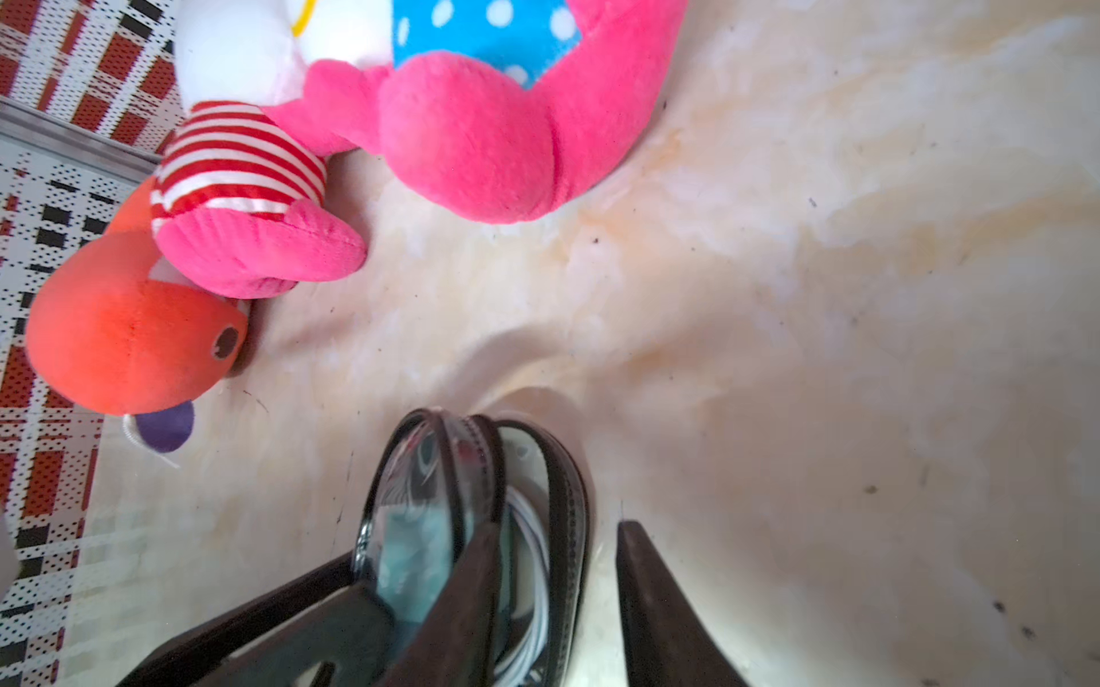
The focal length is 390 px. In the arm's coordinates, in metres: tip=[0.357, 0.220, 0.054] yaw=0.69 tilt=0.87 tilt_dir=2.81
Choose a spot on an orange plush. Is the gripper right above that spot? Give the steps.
Orange plush: at (135, 339)
Where the gripper would land: (624, 525)
Offset right in the picture ≈ -0.260 m
Offset up in the picture ≈ 0.077 m
Picture right, in the arm's axes = (cos(yaw), sin(yaw)) = (cos(0.69), sin(0.69)) = (0.771, 0.637)
Picture up, in the arm's axes = (-sin(yaw), cos(yaw)) = (-0.637, 0.771)
Move = offset right × picture right + offset up × picture up = -0.260 × (0.771, 0.637) + 0.077 × (-0.637, 0.771) = (-0.250, -0.106) m
New position = tip + move = (0.357, 0.220) + (-0.250, -0.106) = (0.107, 0.114) m
Length of the move = √((-0.250)² + (-0.106)²) = 0.272 m
Lined up (within 0.02 m)? 0.272 ≥ 0.02, so no
